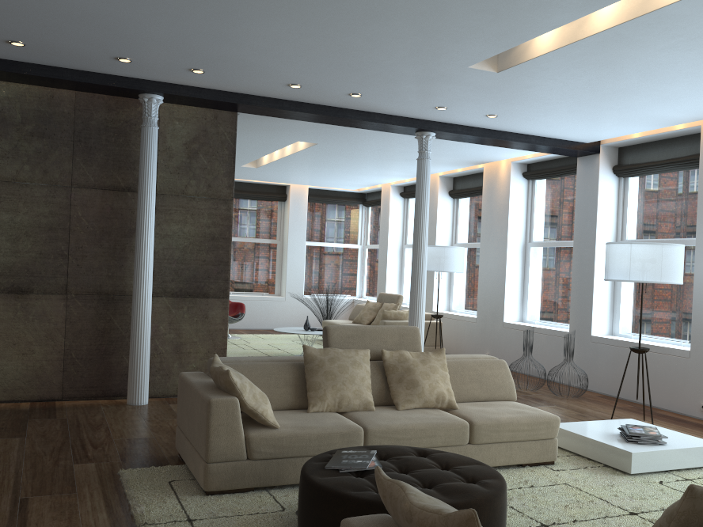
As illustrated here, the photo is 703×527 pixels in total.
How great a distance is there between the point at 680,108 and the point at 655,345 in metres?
2.58

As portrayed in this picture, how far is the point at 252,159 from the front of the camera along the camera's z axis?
11.1 metres

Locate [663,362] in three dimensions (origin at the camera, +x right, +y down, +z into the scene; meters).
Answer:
(3.35, 1.06, 7.51)

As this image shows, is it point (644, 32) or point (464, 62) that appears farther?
point (464, 62)

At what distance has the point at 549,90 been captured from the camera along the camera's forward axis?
6.13 meters

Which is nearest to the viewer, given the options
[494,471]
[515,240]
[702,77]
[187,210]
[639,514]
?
[494,471]

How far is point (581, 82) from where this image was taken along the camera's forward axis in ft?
19.1

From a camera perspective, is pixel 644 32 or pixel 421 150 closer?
pixel 644 32

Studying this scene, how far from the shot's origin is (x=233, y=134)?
7.17 meters

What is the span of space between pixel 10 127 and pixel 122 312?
196 centimetres

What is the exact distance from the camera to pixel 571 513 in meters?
4.03

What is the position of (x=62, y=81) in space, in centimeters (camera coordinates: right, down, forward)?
(-254, -160, 619)

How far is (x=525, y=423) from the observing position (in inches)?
194

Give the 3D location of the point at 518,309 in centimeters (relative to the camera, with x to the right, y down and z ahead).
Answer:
(244, 68, 1027)

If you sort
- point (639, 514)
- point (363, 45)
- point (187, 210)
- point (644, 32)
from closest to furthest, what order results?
point (639, 514) → point (644, 32) → point (363, 45) → point (187, 210)

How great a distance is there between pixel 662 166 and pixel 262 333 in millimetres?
8082

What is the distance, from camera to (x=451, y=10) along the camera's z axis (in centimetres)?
435

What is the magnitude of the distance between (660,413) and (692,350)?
735mm

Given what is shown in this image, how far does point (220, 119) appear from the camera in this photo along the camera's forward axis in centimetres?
712

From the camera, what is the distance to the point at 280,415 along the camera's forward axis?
4.59 m

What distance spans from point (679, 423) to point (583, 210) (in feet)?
9.78

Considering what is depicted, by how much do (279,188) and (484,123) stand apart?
25.2 ft

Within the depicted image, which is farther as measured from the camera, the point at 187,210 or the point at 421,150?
the point at 421,150
